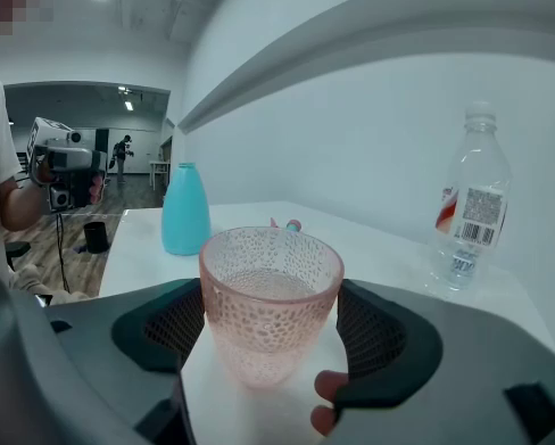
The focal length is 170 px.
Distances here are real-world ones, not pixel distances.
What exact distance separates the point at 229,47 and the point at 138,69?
267.8 cm

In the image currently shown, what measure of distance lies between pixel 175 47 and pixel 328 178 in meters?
3.962

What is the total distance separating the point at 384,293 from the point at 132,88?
4.062 m

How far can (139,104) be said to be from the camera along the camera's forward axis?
3492 millimetres

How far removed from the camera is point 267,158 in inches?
35.91

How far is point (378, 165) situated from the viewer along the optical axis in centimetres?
48.8

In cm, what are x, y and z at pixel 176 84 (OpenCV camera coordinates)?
(-187.8, -250.0, 225.9)

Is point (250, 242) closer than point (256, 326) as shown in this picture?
No

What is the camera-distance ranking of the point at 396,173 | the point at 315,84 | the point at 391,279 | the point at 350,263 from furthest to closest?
the point at 315,84
the point at 396,173
the point at 350,263
the point at 391,279

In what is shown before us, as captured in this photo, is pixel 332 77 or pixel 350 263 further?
pixel 332 77

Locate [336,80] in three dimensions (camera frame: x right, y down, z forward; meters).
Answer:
(0.240, -0.547, 0.518)

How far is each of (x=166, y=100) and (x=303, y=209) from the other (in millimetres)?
5963

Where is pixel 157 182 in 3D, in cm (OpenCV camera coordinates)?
(-373.9, -114.3, 455.1)

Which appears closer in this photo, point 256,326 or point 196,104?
point 256,326

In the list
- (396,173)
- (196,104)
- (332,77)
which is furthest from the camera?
(196,104)

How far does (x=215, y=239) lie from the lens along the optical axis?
9.6 cm

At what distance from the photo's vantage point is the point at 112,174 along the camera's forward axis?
3.915 metres

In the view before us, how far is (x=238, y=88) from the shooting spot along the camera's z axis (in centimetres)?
104.6

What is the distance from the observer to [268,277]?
0.358ft

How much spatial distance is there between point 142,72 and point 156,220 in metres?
3.646

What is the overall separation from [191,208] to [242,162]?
38.94 inches

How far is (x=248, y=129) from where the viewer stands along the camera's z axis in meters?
1.031

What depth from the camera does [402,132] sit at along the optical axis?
407mm
